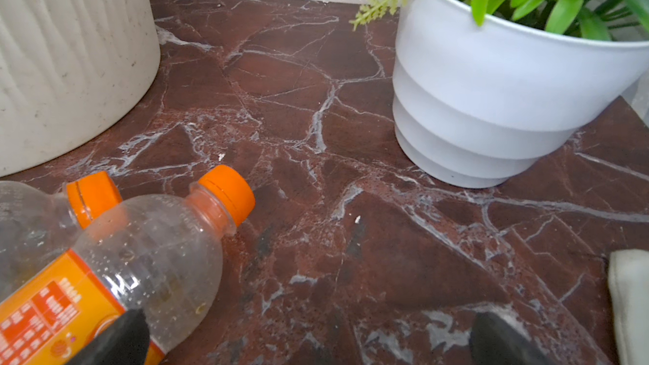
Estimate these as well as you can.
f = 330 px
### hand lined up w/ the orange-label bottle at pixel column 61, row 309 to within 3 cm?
No

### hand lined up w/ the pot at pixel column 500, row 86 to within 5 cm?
No

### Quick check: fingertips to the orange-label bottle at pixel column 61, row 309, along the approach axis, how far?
About 1.4 cm

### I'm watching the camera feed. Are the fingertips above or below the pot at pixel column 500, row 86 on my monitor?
Below

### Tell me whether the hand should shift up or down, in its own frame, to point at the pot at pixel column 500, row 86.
Up

